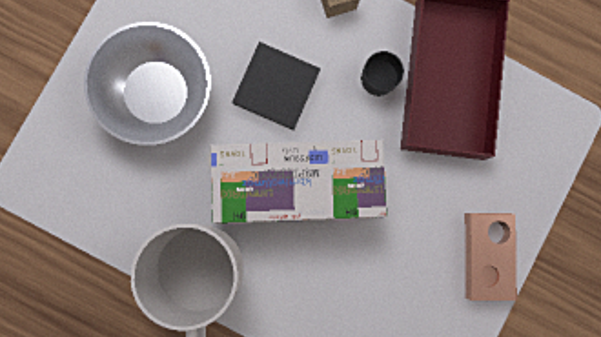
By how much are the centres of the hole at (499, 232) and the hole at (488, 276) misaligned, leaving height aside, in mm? 46
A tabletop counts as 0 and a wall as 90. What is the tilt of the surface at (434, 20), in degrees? 0
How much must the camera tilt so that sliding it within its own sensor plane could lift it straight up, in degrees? 82
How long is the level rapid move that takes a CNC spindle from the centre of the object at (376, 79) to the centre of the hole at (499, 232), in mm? 204
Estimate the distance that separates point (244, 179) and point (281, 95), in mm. 109
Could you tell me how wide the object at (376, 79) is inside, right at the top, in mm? 39
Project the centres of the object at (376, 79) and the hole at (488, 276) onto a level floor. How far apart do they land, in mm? 236
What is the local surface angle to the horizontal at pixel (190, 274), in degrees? 0
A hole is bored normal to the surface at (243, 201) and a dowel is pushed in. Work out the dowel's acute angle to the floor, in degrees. 90
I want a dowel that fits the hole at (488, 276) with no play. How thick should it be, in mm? 22
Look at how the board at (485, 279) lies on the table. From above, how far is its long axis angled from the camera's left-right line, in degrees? 89
